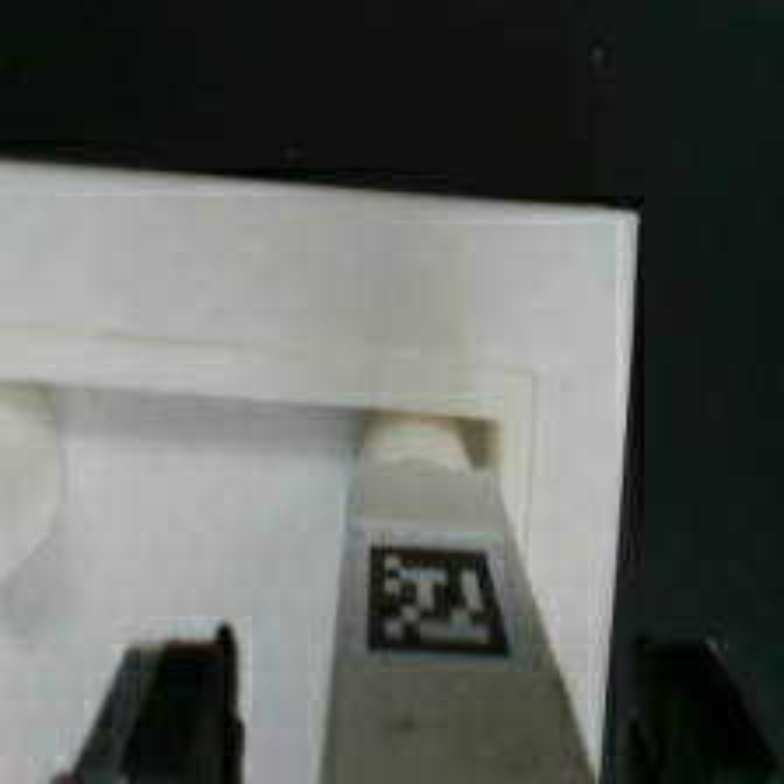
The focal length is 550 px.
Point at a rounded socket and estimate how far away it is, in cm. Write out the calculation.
Pixel: (421, 449)
Endpoints: (367, 439), (464, 445)
Apparent size = sqrt((464 - 367)^2 + (445 - 439)^2) = 97 px
True size: about 2.4 cm
Distance from the camera = focal length * true size / apparent size = 550 * 2.4 / 97 = 13.6 cm
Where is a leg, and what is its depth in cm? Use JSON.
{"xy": [435, 603], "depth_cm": 8.7}
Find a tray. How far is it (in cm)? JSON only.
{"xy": [316, 281], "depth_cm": 12.0}
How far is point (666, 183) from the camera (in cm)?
14.5
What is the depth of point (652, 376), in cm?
15.1
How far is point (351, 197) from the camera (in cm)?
11.8
